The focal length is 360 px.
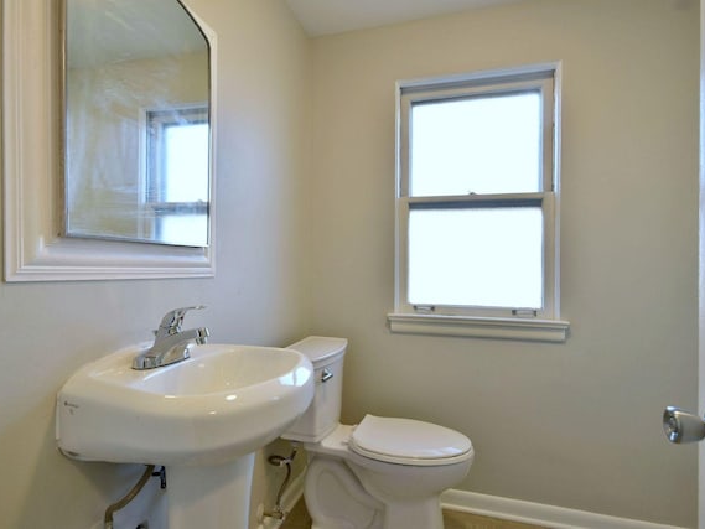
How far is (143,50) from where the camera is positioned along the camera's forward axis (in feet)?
2.90

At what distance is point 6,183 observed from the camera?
60 cm

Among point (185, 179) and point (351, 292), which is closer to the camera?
point (185, 179)

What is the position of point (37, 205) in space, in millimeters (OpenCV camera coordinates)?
(-582, -110, 651)

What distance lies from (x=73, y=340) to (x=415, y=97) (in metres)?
1.72

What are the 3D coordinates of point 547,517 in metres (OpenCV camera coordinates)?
(0.86, 1.12, 1.62)

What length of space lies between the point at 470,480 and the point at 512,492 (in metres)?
0.18

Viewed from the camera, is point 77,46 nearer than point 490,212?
Yes

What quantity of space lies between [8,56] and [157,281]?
528mm

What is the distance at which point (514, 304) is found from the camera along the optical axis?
1.71m

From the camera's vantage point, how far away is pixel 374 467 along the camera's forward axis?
1.30 meters

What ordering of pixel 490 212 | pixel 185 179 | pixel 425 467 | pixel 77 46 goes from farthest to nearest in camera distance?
pixel 490 212, pixel 425 467, pixel 185 179, pixel 77 46

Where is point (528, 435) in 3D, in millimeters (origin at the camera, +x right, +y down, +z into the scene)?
(788, 768, 1645)

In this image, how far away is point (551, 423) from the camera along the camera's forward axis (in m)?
1.62

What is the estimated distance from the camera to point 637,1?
59.9 inches

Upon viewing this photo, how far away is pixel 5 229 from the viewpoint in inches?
23.6

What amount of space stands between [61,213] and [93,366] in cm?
32

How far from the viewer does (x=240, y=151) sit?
132 cm

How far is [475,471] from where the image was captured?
1703 millimetres

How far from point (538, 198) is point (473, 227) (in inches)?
11.8

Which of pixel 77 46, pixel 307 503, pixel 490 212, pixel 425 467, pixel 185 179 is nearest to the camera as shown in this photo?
pixel 77 46

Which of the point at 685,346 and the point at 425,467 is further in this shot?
the point at 685,346

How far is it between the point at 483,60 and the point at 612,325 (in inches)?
51.4
